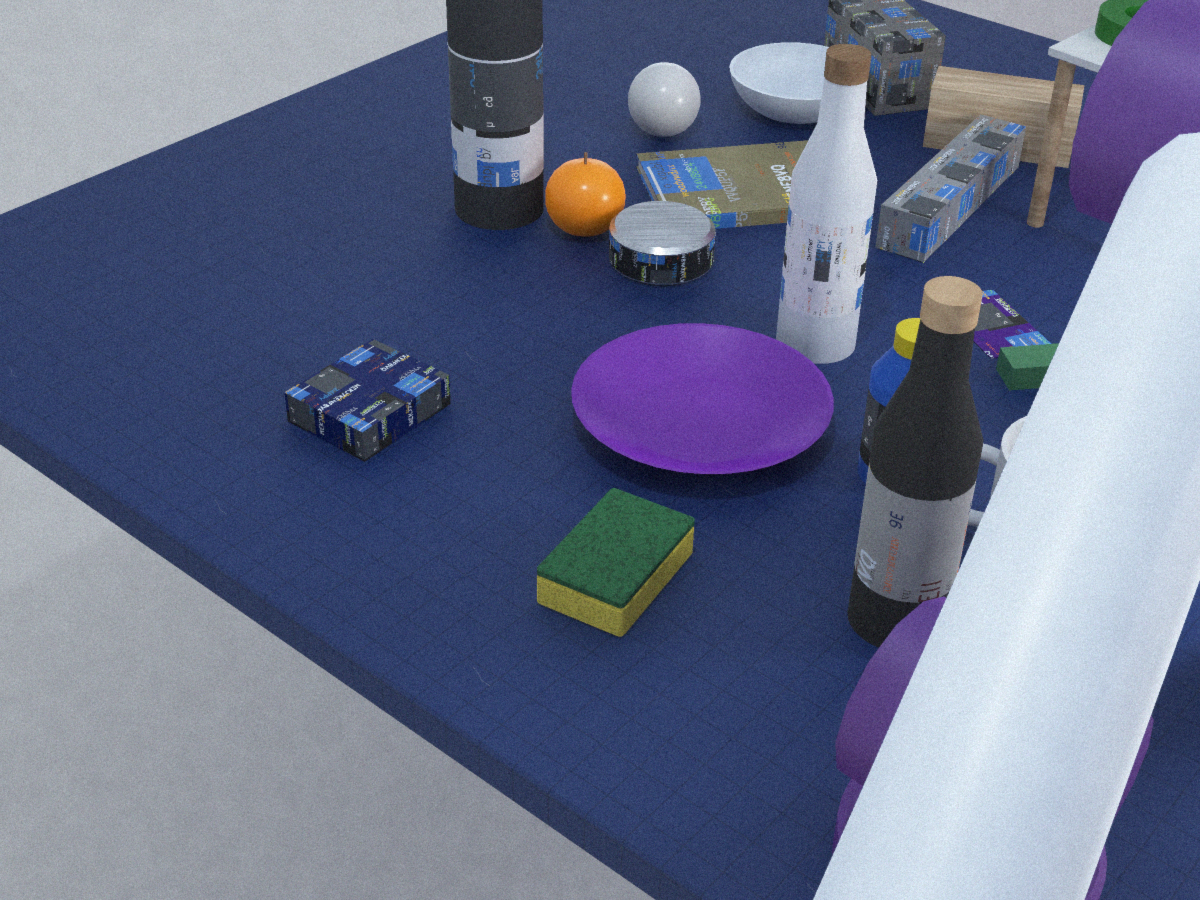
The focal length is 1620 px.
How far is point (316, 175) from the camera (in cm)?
142.5
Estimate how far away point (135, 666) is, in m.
2.067
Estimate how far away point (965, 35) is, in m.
1.700
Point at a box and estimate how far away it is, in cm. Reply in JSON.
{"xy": [892, 49], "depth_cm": 150.2}
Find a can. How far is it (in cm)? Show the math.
Position in the image: (661, 243)
Opposite edges: (609, 243), (714, 243)
Size in pixels = 714 - 609 = 105 px
Real size ~ 8.3 cm
Depth = focal length * real size / size in pixels = 1620 * 8.3 / 105 = 128.1 cm
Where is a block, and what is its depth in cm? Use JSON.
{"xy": [998, 102], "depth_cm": 144.4}
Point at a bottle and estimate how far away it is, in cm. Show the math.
Position in the image: (920, 470)
Opposite edges: (870, 455), (977, 471)
Size in pixels = sqrt((977 - 870)**2 + (471 - 455)**2) = 108 px
Real size ~ 5.8 cm
Depth = focal length * real size / size in pixels = 1620 * 5.8 / 108 = 87.0 cm
